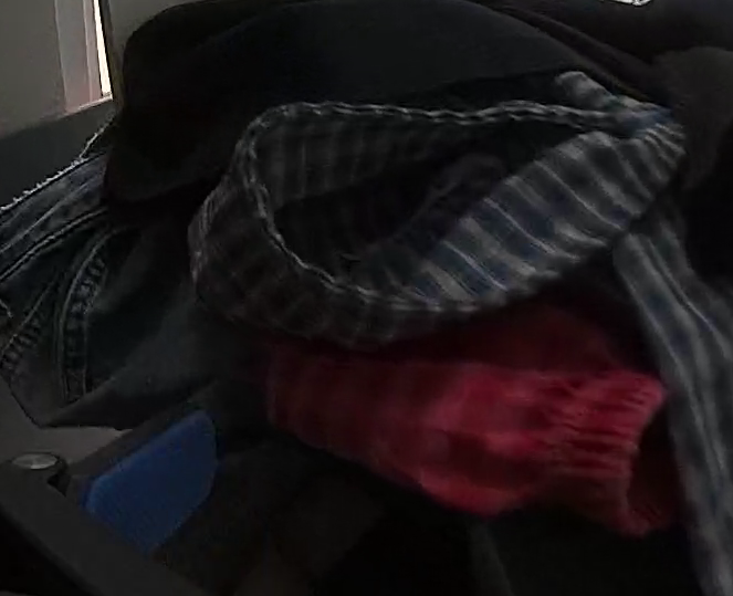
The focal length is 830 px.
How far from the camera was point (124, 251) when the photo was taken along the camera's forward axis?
0.335 metres

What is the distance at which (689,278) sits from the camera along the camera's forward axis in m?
0.214

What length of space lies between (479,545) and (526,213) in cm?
9.0

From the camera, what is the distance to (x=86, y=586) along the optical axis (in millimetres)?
75

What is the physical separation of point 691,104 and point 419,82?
0.087 metres

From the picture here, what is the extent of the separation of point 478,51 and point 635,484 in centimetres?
14.9

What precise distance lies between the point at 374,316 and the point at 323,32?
127 mm

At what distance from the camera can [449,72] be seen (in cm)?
26.2

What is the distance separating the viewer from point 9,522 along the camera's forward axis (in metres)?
0.086

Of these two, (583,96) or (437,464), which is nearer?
(437,464)

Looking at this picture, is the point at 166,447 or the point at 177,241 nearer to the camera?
the point at 166,447

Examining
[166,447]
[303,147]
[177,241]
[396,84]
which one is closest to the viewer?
[166,447]

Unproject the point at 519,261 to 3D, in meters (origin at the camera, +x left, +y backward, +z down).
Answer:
(-0.040, -0.217, -0.009)

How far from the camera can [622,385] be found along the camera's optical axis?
0.198 m

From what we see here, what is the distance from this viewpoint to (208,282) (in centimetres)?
24.9

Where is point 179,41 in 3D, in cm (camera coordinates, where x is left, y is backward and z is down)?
(8.3, -34.1, -10.8)

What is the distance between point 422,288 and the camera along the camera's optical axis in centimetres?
22.0

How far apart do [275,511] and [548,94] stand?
0.526 ft

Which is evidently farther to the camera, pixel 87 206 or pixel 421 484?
pixel 87 206

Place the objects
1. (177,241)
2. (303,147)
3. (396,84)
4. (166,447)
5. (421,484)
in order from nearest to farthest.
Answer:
(166,447) → (421,484) → (303,147) → (396,84) → (177,241)

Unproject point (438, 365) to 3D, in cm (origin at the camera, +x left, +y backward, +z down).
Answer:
(-1.8, -21.3, 1.7)

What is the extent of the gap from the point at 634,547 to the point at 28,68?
0.383 metres

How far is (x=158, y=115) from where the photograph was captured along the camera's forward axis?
32.9 centimetres
